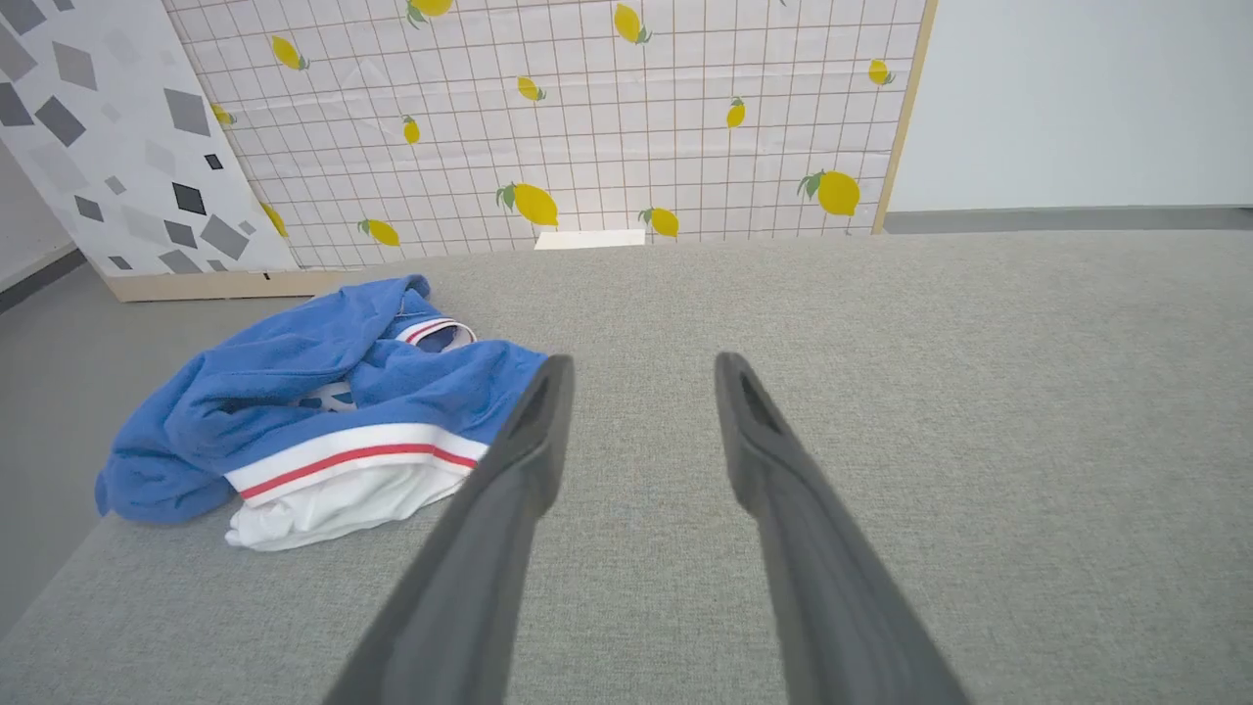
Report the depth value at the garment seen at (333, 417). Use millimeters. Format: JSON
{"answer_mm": 225}

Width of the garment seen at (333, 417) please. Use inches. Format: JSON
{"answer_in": 8.7}

